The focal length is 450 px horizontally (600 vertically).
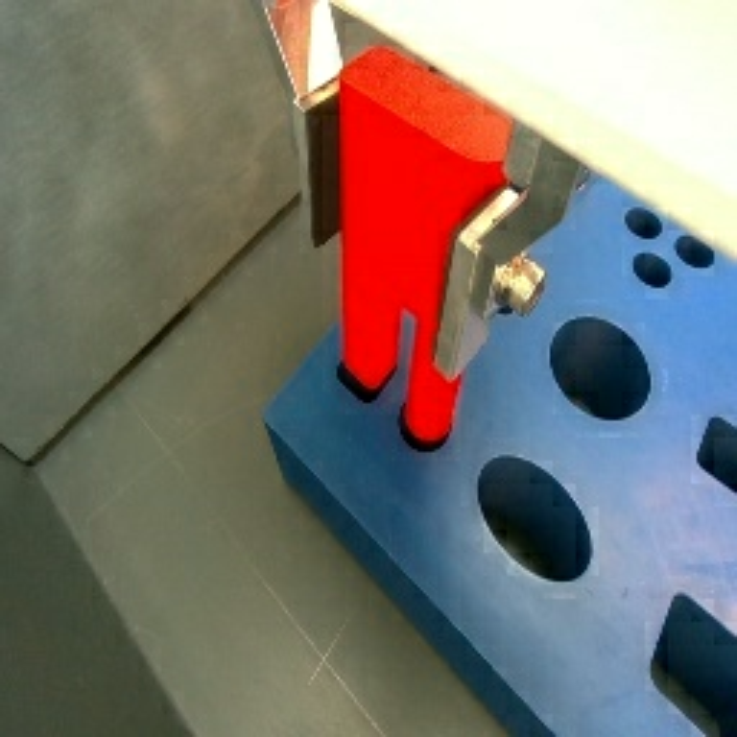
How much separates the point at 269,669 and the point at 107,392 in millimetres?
161

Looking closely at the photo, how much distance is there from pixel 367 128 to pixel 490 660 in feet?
0.45

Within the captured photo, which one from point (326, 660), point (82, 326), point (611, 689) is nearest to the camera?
point (611, 689)

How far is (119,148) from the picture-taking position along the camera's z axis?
270 millimetres

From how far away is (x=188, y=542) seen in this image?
0.748 ft

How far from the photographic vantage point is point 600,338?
8.64 inches

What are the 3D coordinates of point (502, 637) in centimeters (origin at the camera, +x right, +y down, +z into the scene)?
(4.9, 6.9, 15.6)

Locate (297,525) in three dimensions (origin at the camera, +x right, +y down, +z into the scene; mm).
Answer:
(-31, 59, 229)

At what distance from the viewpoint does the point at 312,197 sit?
15.1cm

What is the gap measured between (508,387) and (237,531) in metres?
0.14

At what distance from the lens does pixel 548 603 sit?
0.16m

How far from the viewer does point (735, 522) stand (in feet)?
0.55

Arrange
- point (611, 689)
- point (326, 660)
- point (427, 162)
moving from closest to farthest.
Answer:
point (427, 162), point (611, 689), point (326, 660)

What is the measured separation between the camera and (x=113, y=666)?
18.5cm

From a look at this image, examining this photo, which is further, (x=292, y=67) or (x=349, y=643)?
(x=349, y=643)

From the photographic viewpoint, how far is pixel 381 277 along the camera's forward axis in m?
0.16

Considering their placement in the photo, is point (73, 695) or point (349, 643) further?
point (349, 643)

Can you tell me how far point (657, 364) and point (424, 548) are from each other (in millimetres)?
125

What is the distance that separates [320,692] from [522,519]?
10.9cm

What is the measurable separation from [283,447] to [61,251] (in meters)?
0.17

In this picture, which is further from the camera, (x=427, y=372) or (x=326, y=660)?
(x=326, y=660)

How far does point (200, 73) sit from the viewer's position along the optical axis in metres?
0.29

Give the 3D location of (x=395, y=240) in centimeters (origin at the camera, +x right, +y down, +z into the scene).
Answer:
(1.2, -3.2, 14.8)
